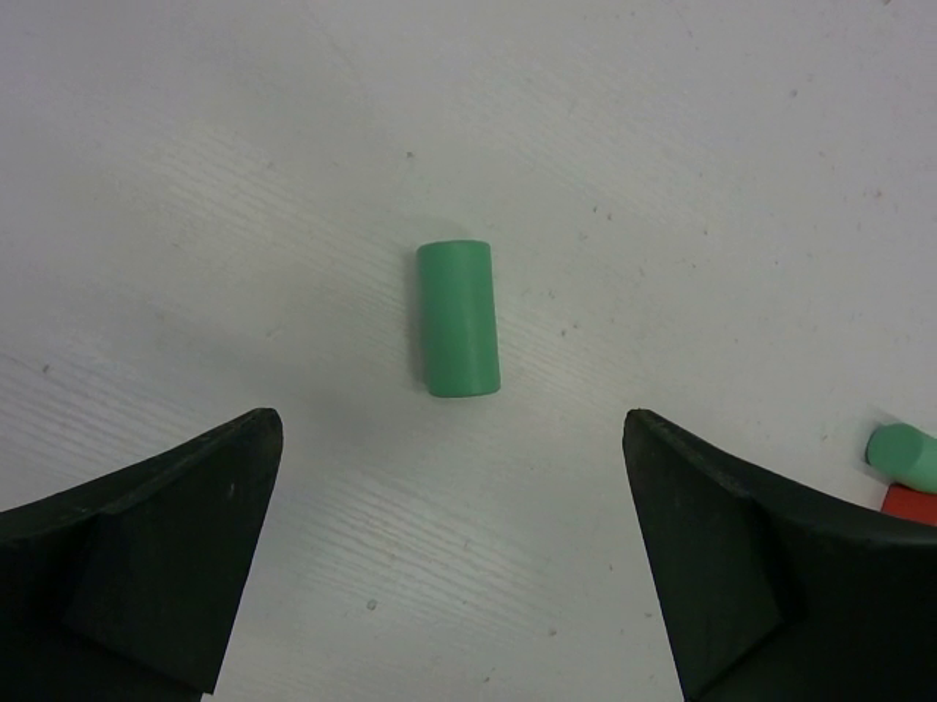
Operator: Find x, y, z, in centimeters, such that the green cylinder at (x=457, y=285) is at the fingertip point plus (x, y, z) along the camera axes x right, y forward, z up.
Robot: (0.0, 6.9, 5.1)
